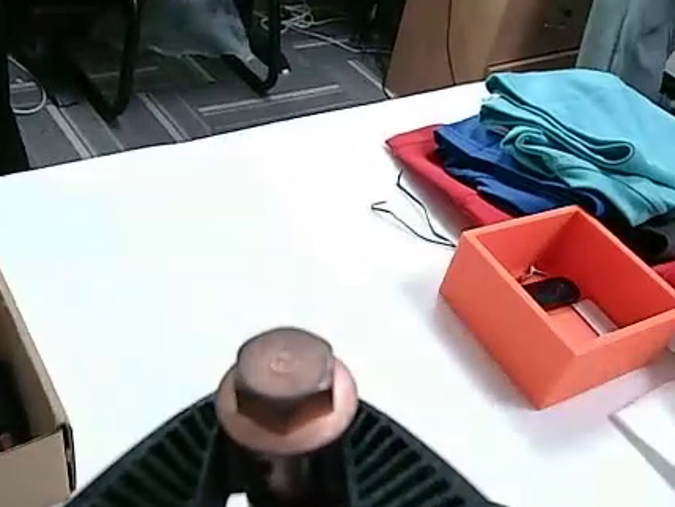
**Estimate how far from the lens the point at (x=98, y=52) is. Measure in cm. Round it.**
I'd say 180 cm.

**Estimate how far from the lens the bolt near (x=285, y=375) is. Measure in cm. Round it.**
I'd say 11 cm.

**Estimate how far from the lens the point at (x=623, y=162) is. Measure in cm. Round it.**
I'd say 48 cm.

